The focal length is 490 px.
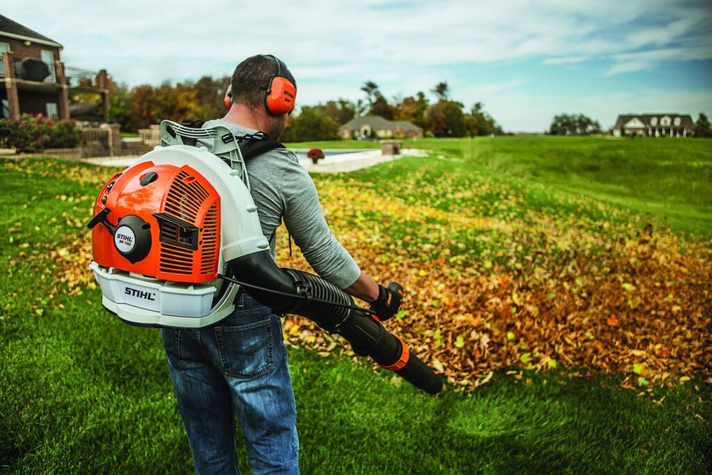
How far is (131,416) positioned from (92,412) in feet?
0.83

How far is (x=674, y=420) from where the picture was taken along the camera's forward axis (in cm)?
364

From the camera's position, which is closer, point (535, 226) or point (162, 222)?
point (162, 222)

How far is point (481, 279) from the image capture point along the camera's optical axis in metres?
5.73

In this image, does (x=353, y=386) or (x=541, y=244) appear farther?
(x=541, y=244)

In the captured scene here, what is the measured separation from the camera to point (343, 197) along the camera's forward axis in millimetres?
11070

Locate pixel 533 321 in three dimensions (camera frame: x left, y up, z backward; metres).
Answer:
(-1.67, -0.79, -4.57)

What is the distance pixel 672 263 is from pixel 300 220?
8886 millimetres

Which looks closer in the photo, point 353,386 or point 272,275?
point 272,275

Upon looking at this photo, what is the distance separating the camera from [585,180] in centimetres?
3059

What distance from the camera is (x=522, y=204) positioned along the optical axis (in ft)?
49.8

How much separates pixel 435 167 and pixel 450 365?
1527 centimetres

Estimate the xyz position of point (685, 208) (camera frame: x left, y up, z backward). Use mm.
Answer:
(-15775, 1363, -23219)

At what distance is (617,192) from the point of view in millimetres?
27422

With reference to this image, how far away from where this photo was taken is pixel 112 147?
853 inches

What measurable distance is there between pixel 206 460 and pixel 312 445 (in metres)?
1.23

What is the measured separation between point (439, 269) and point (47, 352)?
171 inches

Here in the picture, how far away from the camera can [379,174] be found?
52.3ft

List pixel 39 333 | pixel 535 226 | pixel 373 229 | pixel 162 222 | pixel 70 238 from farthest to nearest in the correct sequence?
pixel 535 226 → pixel 373 229 → pixel 70 238 → pixel 39 333 → pixel 162 222

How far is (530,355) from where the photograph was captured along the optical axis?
13.9 feet

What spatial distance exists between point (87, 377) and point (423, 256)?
4481 millimetres

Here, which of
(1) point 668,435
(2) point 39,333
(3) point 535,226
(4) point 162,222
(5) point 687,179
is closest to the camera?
(4) point 162,222

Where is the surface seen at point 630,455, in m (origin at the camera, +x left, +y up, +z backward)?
(-1.83, -1.45, -3.23)
